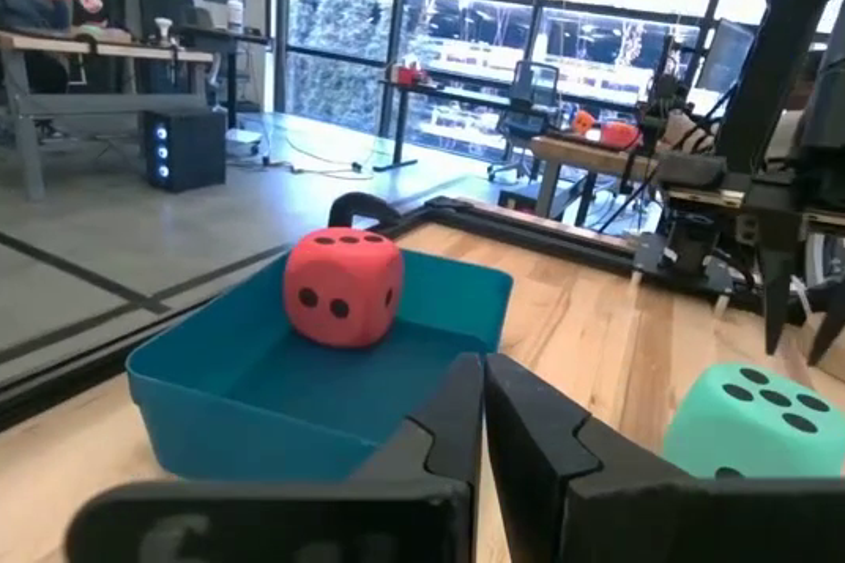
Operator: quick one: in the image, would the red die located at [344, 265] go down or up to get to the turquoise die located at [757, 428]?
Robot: Down.
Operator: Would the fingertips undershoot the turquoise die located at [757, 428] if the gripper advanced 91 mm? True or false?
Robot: True.
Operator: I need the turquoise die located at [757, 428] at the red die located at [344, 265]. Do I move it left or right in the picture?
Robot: Left.
